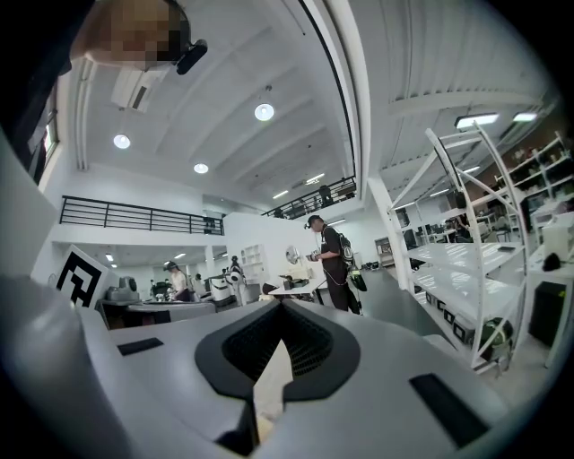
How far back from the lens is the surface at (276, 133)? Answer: around 472.5 centimeters
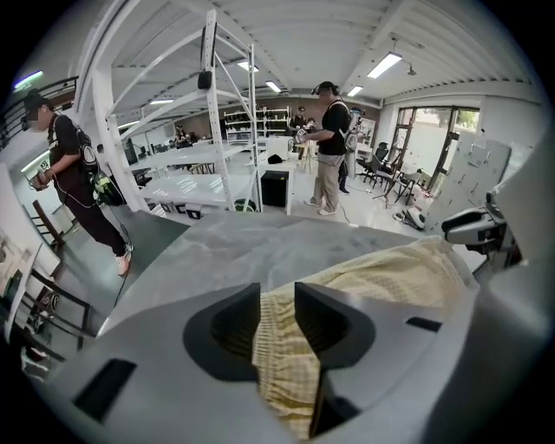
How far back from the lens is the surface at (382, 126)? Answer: around 362.4 centimeters
